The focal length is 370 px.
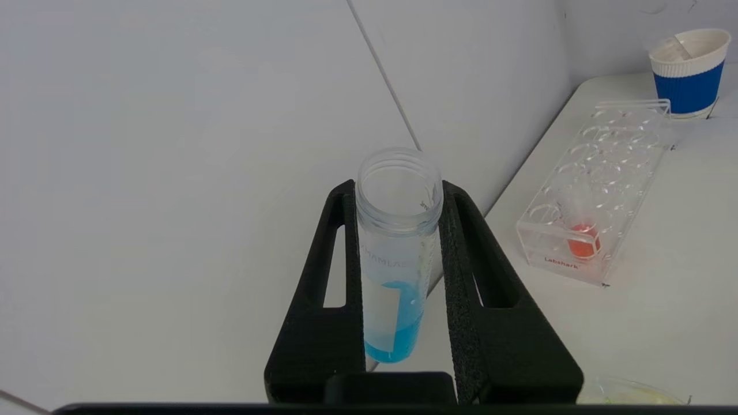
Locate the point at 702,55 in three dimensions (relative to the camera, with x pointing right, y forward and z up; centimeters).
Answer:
(44.8, 49.1, 19.9)

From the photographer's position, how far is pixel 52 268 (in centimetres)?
25.5

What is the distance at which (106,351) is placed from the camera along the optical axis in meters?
0.280

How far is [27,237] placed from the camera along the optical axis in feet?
0.805

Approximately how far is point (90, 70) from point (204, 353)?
245mm

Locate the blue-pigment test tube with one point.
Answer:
(397,253)

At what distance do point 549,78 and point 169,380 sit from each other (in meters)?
0.696

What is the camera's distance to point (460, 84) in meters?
0.499

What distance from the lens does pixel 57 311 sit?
259 millimetres

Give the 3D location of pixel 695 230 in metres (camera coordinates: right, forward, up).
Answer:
(0.361, 0.402, -0.028)

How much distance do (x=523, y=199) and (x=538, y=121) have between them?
0.601 ft

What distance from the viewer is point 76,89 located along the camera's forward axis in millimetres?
257

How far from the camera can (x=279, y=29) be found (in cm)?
34.4

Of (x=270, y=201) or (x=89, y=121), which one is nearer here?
(x=89, y=121)

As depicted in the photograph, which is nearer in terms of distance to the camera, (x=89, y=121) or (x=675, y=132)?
(x=89, y=121)

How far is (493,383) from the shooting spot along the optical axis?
63 millimetres

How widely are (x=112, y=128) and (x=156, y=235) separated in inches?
3.40

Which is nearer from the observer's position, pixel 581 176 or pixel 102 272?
pixel 102 272
